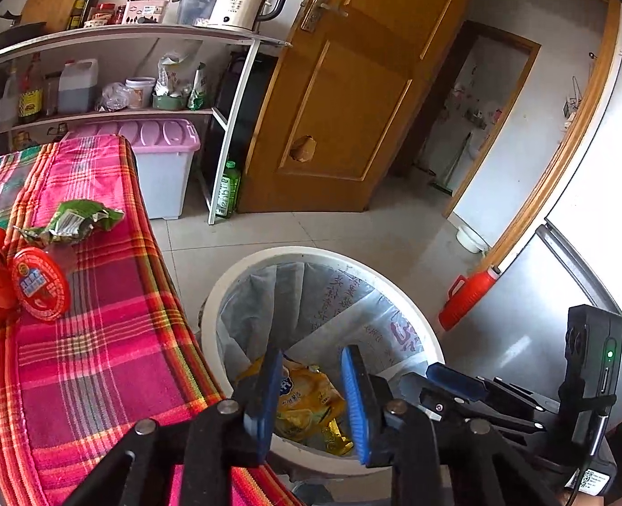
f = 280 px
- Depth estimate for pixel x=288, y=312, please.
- 0.352 metres
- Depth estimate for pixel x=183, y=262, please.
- 0.863 metres
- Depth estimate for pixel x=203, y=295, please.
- 0.798 metres
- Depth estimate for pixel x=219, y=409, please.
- 0.070 metres
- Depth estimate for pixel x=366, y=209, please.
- 1.703 metres
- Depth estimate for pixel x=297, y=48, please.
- 0.785 metres
